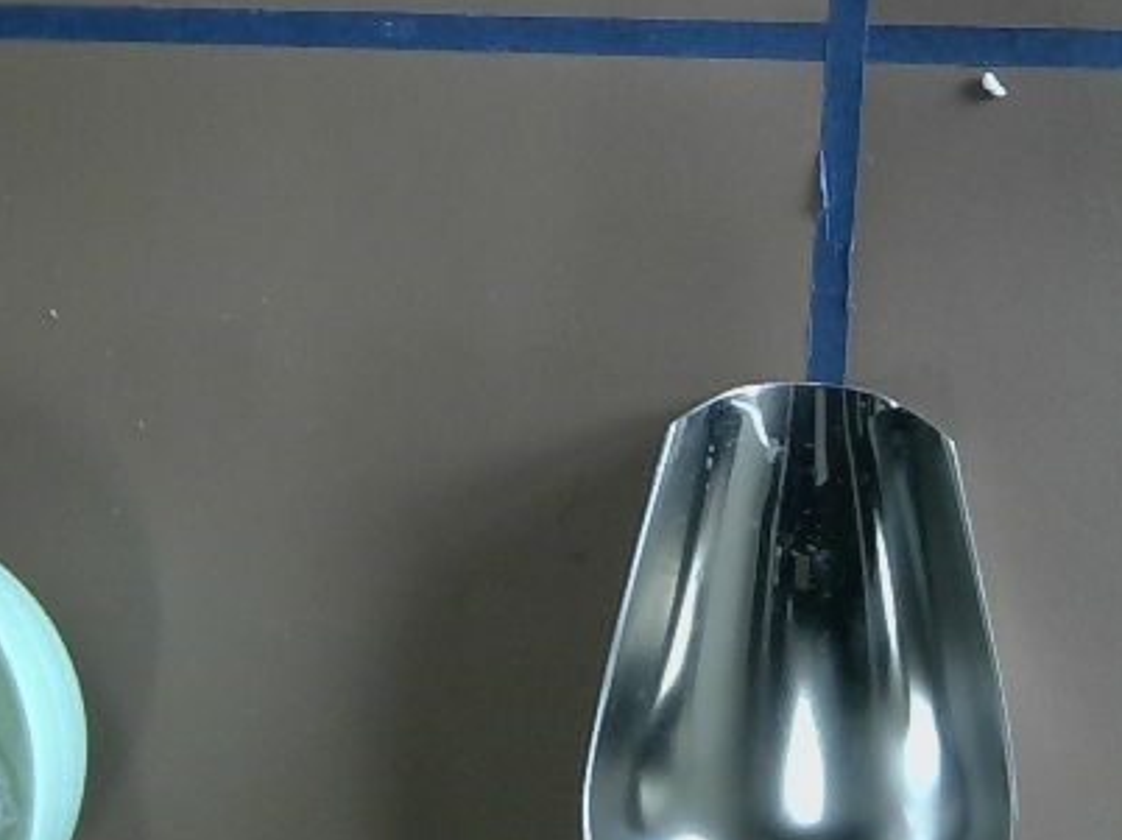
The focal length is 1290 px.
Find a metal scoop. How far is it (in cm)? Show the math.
Location: (799, 777)
Opposite edges: (598, 711), (1003, 711)
Span in the image = 1003 - 598 = 405 px
True span: about 9.4 cm
Depth = focal length * true span / span in the image = 1290 * 9.4 / 405 = 29.9 cm
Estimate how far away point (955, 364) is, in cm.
33.1
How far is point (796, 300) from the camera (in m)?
0.34
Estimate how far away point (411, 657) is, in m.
0.34
